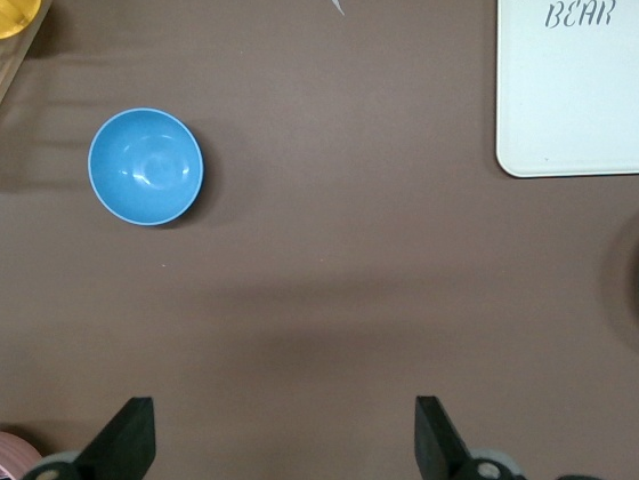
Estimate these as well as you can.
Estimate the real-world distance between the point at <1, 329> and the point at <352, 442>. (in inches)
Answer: 19.4
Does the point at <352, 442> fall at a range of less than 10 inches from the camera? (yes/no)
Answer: No
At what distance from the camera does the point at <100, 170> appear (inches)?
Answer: 20.3
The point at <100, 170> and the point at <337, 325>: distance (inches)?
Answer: 13.6
